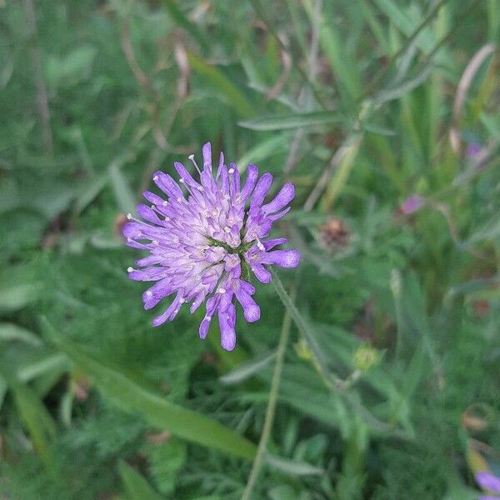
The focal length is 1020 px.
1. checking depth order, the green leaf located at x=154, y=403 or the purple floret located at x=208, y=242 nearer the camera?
the purple floret
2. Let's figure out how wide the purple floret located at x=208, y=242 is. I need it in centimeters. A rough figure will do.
3 cm
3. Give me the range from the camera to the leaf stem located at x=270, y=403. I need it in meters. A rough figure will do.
0.24 m
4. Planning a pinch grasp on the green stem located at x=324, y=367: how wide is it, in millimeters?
2 mm
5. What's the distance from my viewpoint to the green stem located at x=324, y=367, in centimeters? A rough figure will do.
21 cm
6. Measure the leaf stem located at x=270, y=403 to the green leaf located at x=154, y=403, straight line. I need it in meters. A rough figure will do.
0.03 m
